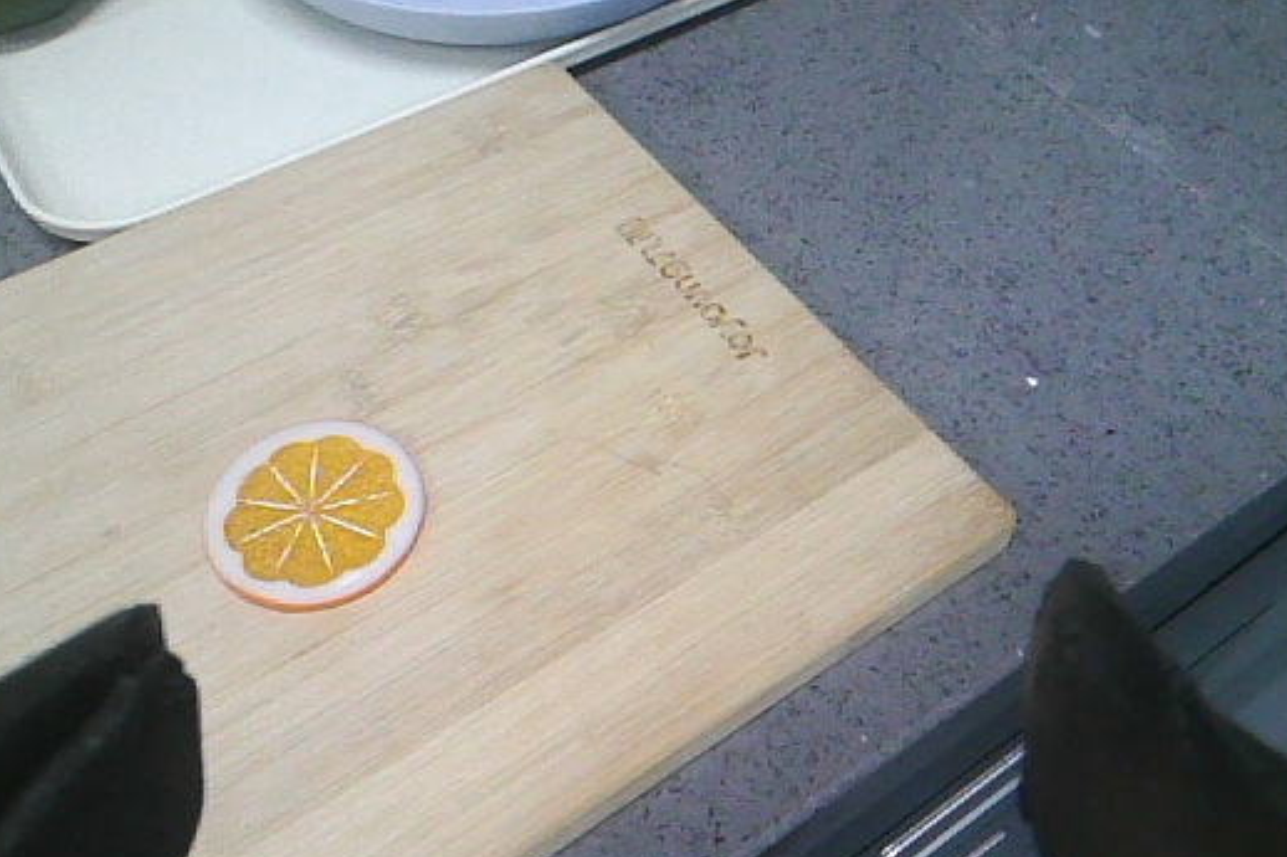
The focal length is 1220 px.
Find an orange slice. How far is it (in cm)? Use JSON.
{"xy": [316, 517], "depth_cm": 32.5}
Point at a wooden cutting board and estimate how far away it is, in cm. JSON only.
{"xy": [443, 520], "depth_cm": 32.9}
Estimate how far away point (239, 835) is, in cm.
27.9
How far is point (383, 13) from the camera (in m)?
0.447
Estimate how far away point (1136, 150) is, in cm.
43.2
